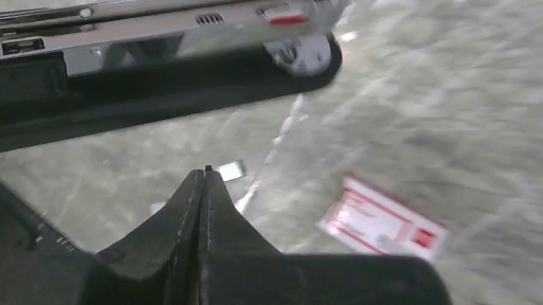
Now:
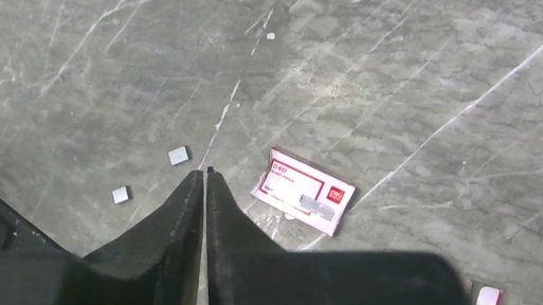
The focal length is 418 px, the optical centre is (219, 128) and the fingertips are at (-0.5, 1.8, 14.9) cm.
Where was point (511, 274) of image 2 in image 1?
out of view
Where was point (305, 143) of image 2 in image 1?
[385, 170]
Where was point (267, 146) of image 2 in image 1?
[338, 170]
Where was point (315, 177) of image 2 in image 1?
[399, 214]
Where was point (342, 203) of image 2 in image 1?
[431, 248]
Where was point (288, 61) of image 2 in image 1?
[369, 70]
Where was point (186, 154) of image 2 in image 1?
[240, 170]
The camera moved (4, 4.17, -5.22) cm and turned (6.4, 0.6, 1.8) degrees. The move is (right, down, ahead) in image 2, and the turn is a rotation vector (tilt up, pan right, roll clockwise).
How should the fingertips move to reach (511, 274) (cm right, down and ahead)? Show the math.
In image 1: out of view, so can't triangulate
Depth by eye ~ 25.6 cm
Right of the camera ~ 18.2 cm
Down from the camera ~ 9.1 cm
From the fingertips = (right, down, depth) - fingertips = (18.2, 9.1, 25.6) - (-0.5, 1.8, 14.9) = (18.7, 7.3, 10.7) cm
Is that point where the fingertips would close? no
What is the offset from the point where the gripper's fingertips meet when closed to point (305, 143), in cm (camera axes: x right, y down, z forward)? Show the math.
In image 1: (385, 170)
Lens distortion: small
With the camera's turn undone = (385, 170) rotated by (-6.4, -0.6, -1.8) degrees = (385, 212)
Shift in x = 385 - 305 = 80 px
Pixels from centre = 385 - 219 = 166 px
Depth = (focal length * move right - pixels from centre * move ahead) / shift = (418 * 4 - 166 * (-5.22)) / 80 = (1672 - (-866.52)) / 80 = 2538.52 / 80 = 31.7 cm
Right of the camera = (x - centre x) * depth / focal length = (305 - 219) * 31.7 / 418 = 6.5 cm
Down from the camera = (y - centre y) * depth / focal length = (143 - 128) * 31.7 / 418 = 1.1 cm
From the fingertips = (right, down, depth) - fingertips = (6.5, 1.1, 31.7) - (-0.5, 1.8, 14.9) = (7.0, -0.7, 16.8) cm
Is that point where the fingertips would close? no
